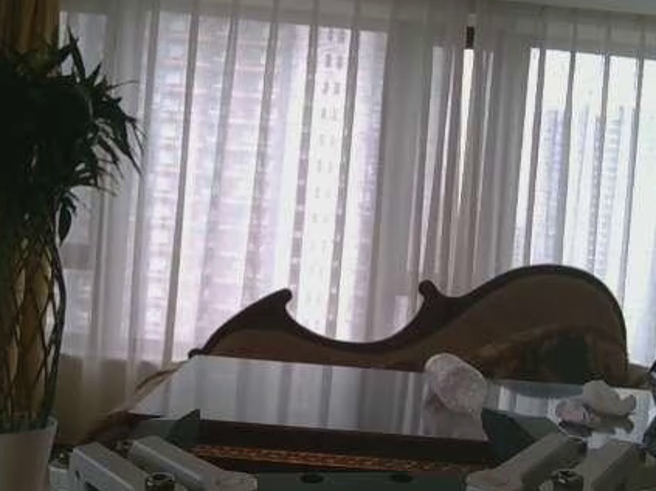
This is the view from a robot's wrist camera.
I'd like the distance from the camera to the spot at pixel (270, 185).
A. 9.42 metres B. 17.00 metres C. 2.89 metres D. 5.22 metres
C. 2.89 metres

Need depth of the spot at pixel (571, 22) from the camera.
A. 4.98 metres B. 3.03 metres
B. 3.03 metres

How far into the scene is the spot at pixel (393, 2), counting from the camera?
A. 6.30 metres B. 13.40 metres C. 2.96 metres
C. 2.96 metres

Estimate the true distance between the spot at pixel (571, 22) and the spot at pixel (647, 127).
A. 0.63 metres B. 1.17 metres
A. 0.63 metres

